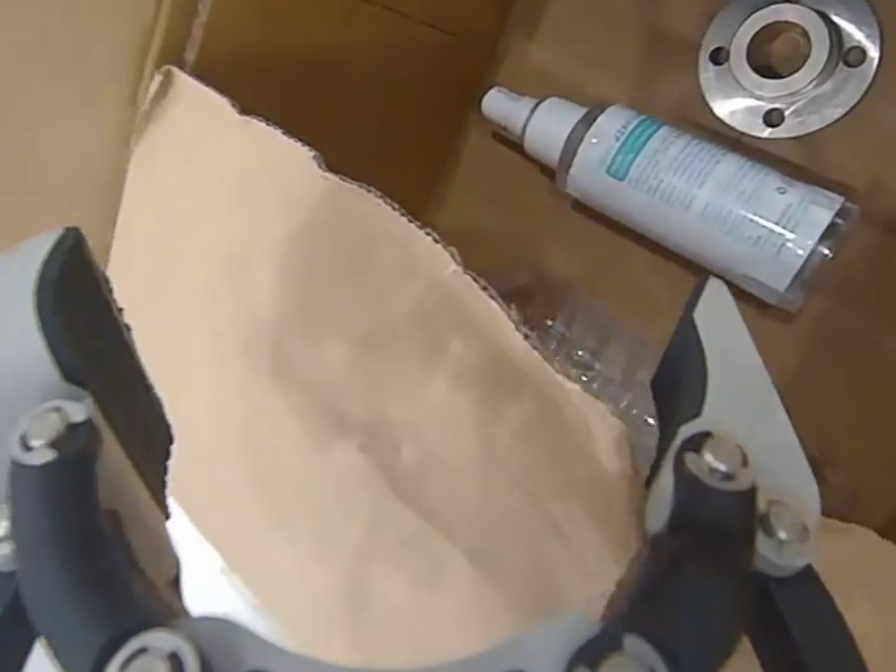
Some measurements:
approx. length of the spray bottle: 0.138 m.
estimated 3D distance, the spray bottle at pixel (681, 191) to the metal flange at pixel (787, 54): 0.057 m.
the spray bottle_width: 0.039 m.
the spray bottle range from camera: 0.208 m.
